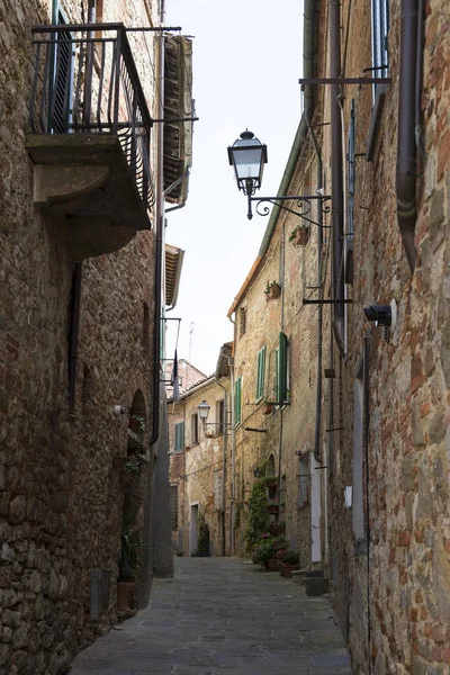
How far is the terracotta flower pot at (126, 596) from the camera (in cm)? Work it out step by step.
Endpoints: (126, 581), (124, 611)
True size ≈ 34.3 cm
Apparent size = √((126 - 124)² + (611 - 581)²) = 30 px
Focal length ≈ 880 px
Distance = focal length · true size / apparent size = 880 · 34.3 / 30 = 1006.1 cm
